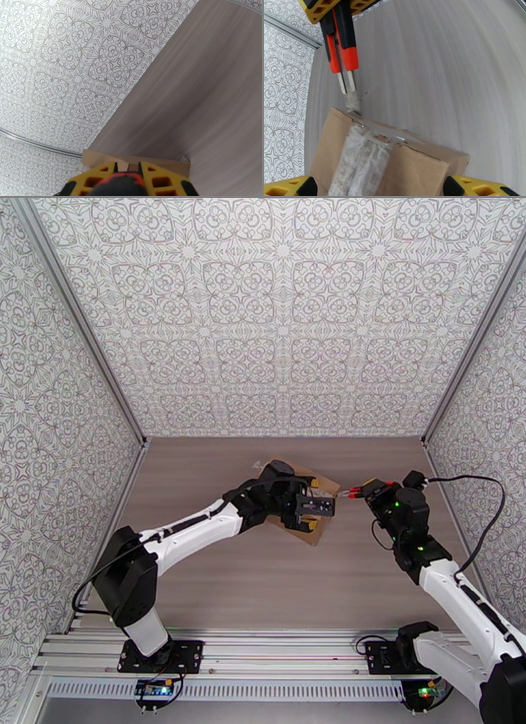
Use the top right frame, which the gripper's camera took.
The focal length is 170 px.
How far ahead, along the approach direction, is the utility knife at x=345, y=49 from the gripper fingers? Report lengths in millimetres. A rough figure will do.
79 mm.
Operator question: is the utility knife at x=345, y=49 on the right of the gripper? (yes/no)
No.
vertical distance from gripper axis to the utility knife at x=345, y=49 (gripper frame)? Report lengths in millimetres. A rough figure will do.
Up 68 mm.
